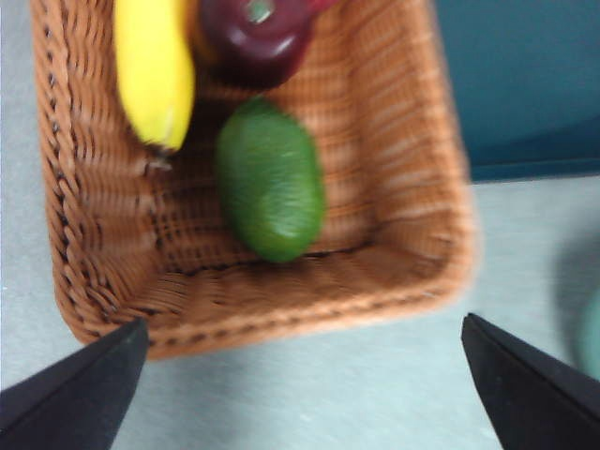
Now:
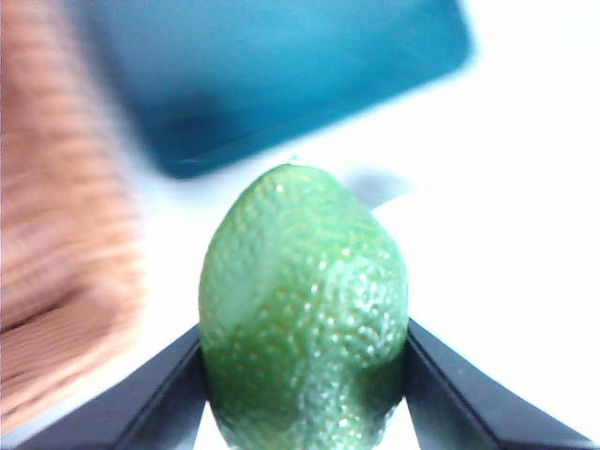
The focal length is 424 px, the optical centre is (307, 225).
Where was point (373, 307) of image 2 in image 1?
moved
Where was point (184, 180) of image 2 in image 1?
[479, 181]
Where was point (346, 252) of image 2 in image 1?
moved
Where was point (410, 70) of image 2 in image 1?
out of view
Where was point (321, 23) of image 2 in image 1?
out of view
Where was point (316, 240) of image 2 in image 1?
moved
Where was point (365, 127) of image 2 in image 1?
out of view
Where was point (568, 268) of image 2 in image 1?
out of view
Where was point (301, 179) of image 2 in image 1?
moved
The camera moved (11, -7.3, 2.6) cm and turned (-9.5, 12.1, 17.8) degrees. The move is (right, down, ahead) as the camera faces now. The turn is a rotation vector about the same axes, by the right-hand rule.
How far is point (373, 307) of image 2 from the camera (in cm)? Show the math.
In image 1: it moved, so can't triangulate
Depth: about 8.7 cm
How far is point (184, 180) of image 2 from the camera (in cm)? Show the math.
In image 1: (479, 181)
Lens distortion: small
With the camera's turn undone = (479, 181) rotated by (9.5, -12.1, -17.8) degrees = (356, 77)
Parallax in x = 356 - 184 = 172 px
Pixels from centre = 356 - 307 = 49 px
Depth = (focal length * move right - pixels from centre * move ahead) / parallax = (424 * 11 - 49 * 2.6) / 172 = (4664 - 127.4) / 172 = 4536.6 / 172 = 26.4 cm
